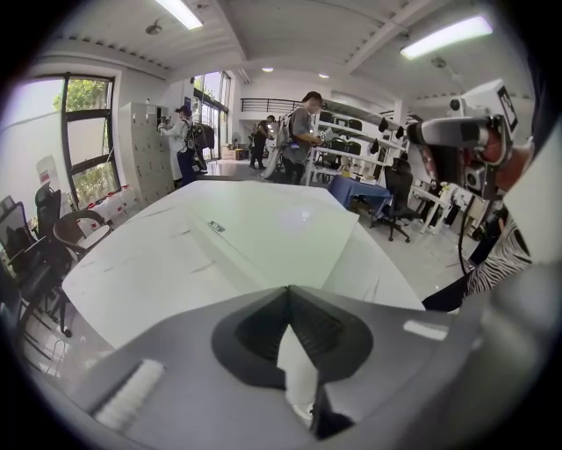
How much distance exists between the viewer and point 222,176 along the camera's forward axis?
2.82 meters

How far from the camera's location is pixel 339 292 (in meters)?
0.17

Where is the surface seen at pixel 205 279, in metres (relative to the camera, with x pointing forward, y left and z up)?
(0.170, 0.115, -0.082)

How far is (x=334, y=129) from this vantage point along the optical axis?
1931 millimetres

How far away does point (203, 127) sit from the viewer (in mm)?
3137

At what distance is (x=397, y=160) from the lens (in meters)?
1.30

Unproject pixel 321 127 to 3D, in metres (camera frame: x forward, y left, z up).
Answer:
(1.904, -0.629, 1.627)

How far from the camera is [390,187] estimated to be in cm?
153.9

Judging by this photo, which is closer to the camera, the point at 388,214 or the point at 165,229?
the point at 165,229

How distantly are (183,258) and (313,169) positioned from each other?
232.7 centimetres

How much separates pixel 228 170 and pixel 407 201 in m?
4.01

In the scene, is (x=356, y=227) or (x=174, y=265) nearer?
(x=174, y=265)

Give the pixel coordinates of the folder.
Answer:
(262, 233)

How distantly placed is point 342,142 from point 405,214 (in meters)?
1.57

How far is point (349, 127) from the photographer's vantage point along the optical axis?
1.88 meters

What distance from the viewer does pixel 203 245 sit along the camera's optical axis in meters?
0.23

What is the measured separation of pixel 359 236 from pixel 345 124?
2.48m

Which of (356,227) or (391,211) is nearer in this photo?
(356,227)
